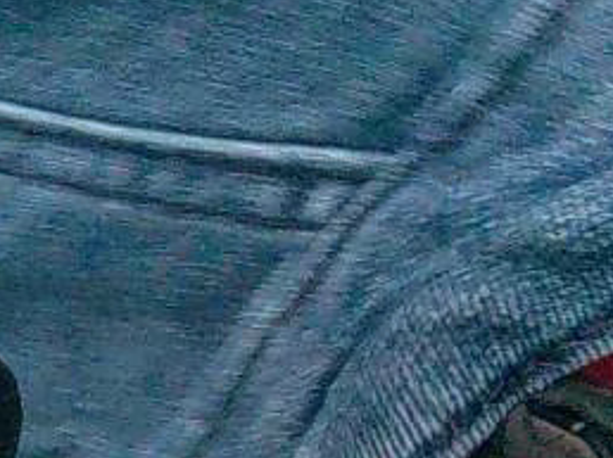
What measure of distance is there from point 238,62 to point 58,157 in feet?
0.09

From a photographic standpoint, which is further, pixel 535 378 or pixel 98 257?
pixel 98 257

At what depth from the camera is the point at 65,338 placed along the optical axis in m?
0.12

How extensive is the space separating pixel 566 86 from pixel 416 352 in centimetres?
2.8

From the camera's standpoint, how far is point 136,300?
0.12 meters

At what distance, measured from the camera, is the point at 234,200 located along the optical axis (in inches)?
4.40

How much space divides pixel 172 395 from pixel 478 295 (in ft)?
0.14

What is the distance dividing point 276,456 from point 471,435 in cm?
2.7

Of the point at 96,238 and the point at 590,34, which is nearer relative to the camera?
the point at 590,34

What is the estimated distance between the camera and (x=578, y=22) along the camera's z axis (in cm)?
9.3

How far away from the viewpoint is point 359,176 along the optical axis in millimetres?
106

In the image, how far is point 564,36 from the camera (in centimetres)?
9.3

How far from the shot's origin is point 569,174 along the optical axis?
0.304ft

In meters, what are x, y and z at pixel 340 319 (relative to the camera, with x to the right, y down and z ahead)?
(0.004, 0.010, 0.106)

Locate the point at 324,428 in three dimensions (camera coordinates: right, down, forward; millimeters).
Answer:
(2, 22, 104)

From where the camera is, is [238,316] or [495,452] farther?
[238,316]

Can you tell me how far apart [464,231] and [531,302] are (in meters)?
0.01

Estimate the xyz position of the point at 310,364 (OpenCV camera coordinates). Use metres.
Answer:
(0.000, 0.015, 0.107)

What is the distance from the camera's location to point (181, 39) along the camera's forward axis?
0.357 ft

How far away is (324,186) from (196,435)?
0.03 metres

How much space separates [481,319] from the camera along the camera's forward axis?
9.2 cm
